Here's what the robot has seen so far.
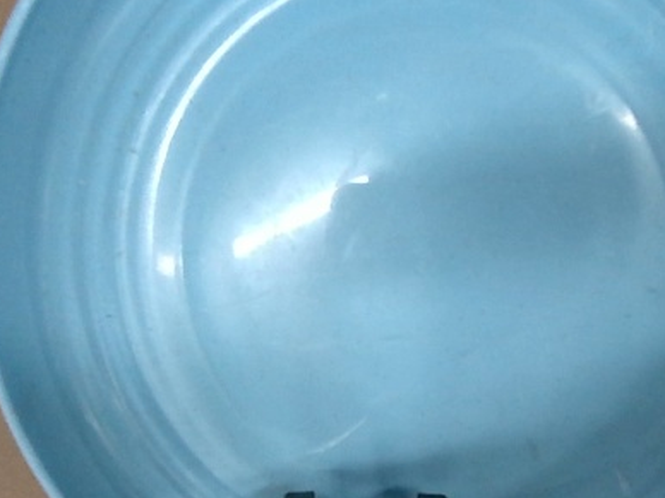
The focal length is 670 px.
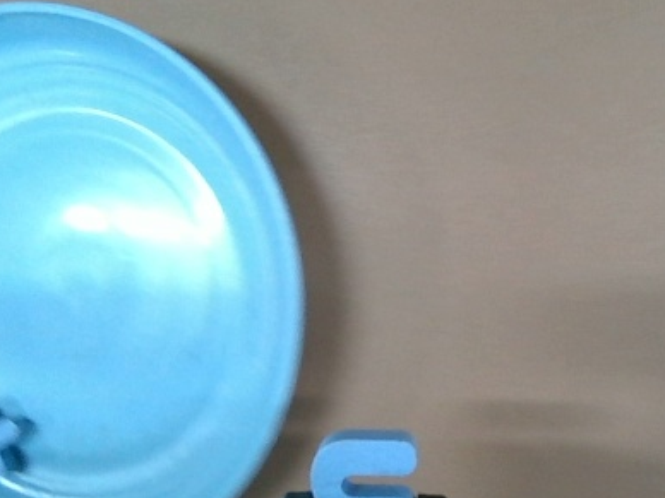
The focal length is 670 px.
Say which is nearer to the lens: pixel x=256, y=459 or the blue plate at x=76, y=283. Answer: pixel x=256, y=459
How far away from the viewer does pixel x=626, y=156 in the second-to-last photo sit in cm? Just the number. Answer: 14.9
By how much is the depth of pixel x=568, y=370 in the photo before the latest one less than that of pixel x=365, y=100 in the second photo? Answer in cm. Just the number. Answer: 8.4
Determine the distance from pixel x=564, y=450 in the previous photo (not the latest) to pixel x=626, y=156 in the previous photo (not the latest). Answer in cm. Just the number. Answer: 7.2
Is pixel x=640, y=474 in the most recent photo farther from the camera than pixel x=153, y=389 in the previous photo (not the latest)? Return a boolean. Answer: True
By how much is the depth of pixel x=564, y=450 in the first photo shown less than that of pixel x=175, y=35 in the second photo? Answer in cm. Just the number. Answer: 10.2
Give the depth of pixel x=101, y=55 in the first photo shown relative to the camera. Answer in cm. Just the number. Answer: 16.1
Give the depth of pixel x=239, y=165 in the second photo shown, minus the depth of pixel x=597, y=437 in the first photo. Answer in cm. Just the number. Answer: 7.9
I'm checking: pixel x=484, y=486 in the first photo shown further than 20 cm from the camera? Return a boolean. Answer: False
